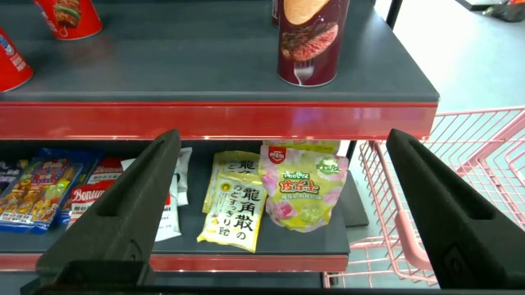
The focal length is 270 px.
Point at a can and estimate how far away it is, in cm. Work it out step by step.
Location: (312, 19)
Edges: (279, 42), (341, 43)
Size in pixels = √((341 - 279)² + (43 - 42)²) = 62 px
Physical size ≈ 5.8 cm
Distance = focal length · physical size / size in pixels = 270 · 5.8 / 62 = 25.3 cm
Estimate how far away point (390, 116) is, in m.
0.277
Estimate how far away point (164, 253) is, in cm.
57.8
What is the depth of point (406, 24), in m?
2.643
